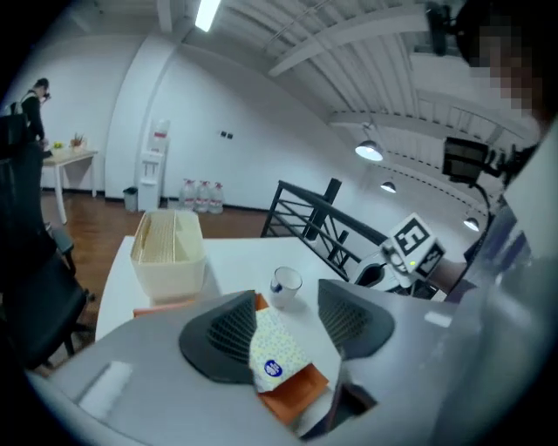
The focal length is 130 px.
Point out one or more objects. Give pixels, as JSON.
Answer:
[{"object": "tissue pack", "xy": [275, 348]}]

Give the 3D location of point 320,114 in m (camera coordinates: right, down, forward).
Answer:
(0.919, -2.472, 2.489)

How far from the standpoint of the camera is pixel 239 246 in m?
0.515

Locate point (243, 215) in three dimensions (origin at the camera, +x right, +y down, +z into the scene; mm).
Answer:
(-757, -113, 2641)

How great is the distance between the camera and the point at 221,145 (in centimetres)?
191.8

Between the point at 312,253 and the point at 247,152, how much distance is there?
2202 mm

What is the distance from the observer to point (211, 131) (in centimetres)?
174.7

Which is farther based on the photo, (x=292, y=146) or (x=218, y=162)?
(x=292, y=146)

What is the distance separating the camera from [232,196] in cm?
242.4

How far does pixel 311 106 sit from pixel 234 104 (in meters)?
1.691

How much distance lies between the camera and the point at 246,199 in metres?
2.591

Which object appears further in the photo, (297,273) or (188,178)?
(188,178)

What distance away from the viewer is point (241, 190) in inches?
96.59

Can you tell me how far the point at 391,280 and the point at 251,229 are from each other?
2.214m

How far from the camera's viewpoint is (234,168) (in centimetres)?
221.7

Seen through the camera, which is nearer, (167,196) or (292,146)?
(167,196)

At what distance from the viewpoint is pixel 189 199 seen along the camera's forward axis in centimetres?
184.4

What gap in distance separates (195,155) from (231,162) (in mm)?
615
